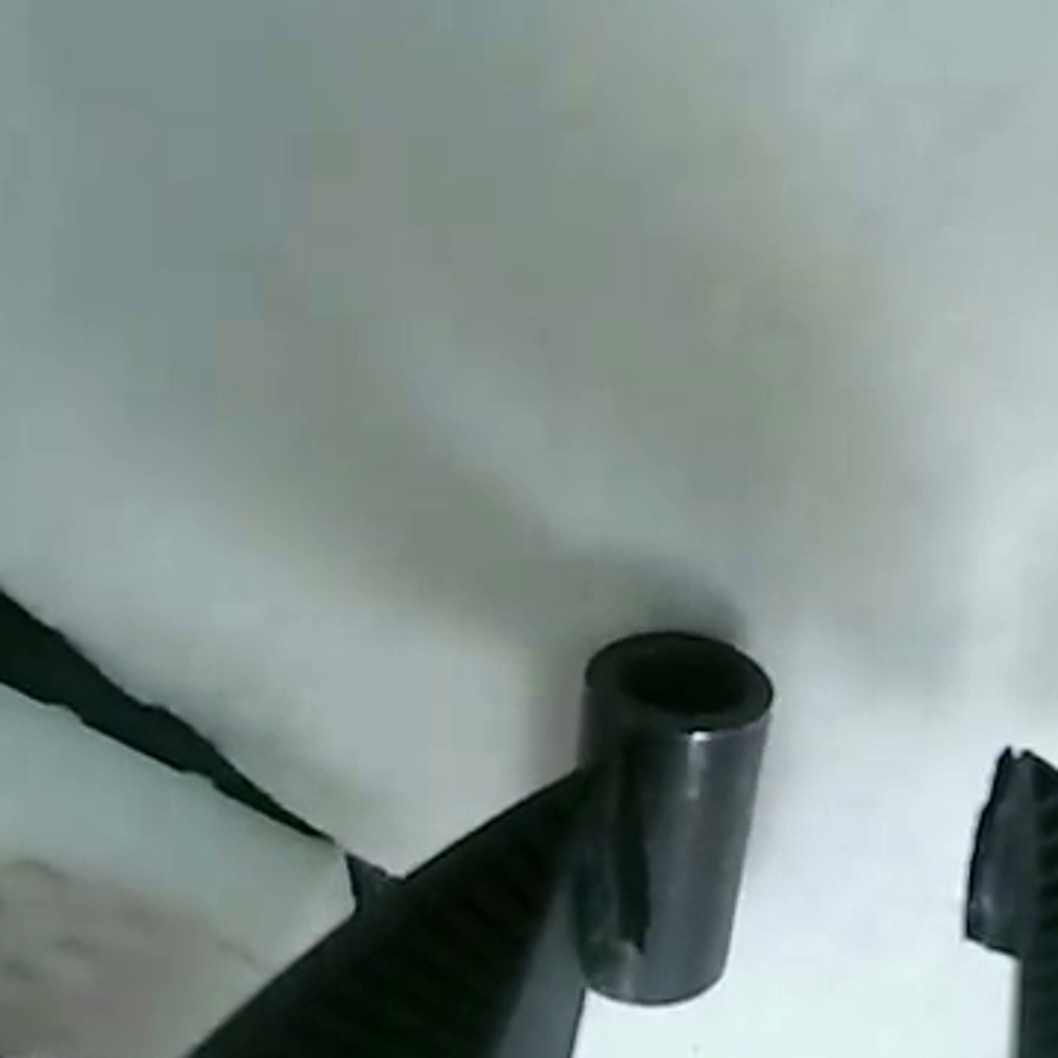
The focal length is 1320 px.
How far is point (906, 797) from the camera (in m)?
0.139
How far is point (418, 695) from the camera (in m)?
0.139
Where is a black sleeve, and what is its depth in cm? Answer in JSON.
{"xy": [680, 812], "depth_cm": 12.1}
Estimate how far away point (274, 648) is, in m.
0.138
